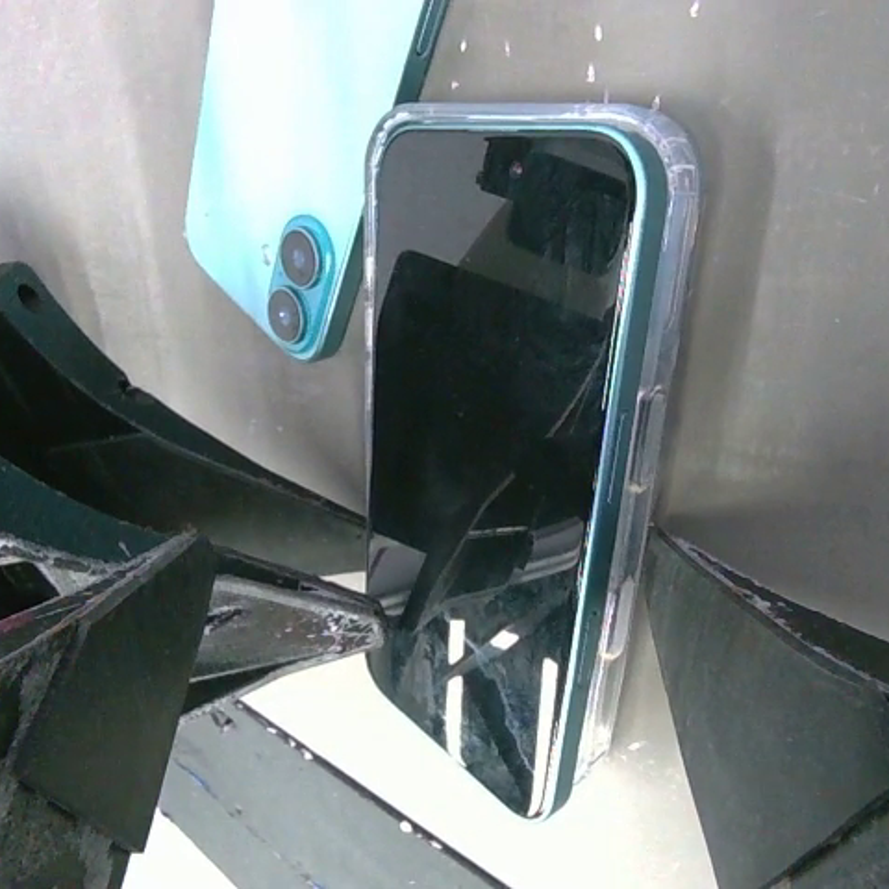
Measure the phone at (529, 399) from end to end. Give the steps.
Physical size ≈ 14.7 cm
Edge pixels: (525, 813), (532, 106)
Apparent size = √((532 − 525)² + (813 − 106)²) = 707 px
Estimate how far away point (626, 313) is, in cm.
11.8
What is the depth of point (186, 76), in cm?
21.5
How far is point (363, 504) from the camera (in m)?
0.21
